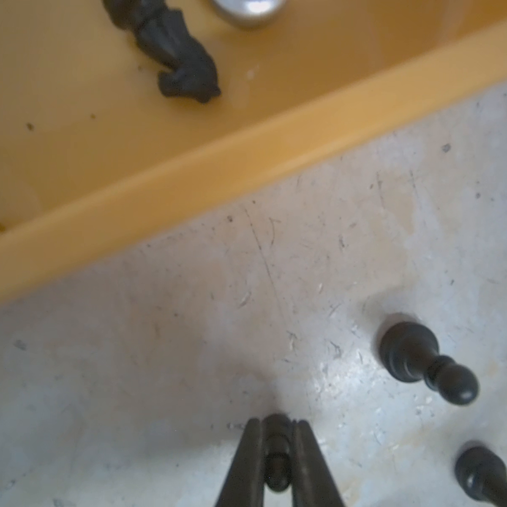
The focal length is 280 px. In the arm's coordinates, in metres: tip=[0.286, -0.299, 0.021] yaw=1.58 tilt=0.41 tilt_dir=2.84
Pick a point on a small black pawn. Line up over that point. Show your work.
Small black pawn: at (277, 444)
Where the gripper would land: (267, 426)
Offset right in the picture ≈ 0.003 m
Offset up in the picture ≈ -0.003 m
Picture right, in the arm's axes = (cos(yaw), sin(yaw)) = (cos(1.58), sin(1.58)) = (-0.009, 1.000)
Picture up, in the arm's axes = (-sin(yaw), cos(yaw)) = (-1.000, -0.009)
Move = offset right × picture right + offset up × picture up = 0.003 × (-0.009, 1.000) + (-0.003) × (-1.000, -0.009) = (0.003, 0.003) m
Goal = tip + move = (0.286, -0.299) + (0.003, 0.003) = (0.289, -0.296) m
Length of the move = √(0.003² + 0.003²) = 0.004 m
Lined up already (within 0.02 m)? 0.004 < 0.02, so yes
